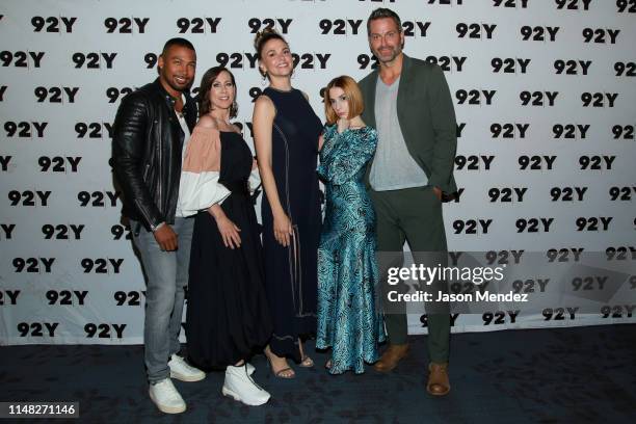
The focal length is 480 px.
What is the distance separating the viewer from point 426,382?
2.97m

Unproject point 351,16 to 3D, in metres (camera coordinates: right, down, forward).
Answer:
(0.25, -1.45, 3.57)

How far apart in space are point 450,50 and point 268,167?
1.82 m

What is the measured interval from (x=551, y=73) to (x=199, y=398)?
3.46 meters

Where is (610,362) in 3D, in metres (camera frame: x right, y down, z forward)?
(1.94, 0.99, 3.21)

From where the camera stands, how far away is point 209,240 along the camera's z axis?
8.81ft

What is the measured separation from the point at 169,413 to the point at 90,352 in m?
1.24

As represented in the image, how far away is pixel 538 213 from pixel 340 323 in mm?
2041

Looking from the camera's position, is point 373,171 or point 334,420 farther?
point 373,171

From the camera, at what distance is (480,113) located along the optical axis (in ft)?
12.3

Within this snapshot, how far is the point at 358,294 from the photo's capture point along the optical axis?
9.32ft

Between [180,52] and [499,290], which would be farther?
[499,290]

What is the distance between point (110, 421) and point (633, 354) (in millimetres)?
3360

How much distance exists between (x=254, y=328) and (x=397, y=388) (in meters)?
0.95

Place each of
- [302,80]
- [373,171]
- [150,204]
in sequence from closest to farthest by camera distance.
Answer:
[150,204] → [373,171] → [302,80]

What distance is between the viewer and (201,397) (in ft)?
9.26

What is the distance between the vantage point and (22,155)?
11.6 ft

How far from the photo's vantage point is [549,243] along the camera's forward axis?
3.91 m

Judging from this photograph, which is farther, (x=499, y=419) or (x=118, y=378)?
(x=118, y=378)

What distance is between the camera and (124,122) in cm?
254

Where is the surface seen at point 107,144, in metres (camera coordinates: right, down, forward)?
(-1.55, -0.49, 3.56)

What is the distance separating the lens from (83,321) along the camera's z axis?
3697 millimetres

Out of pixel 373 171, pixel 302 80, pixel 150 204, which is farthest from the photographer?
pixel 302 80
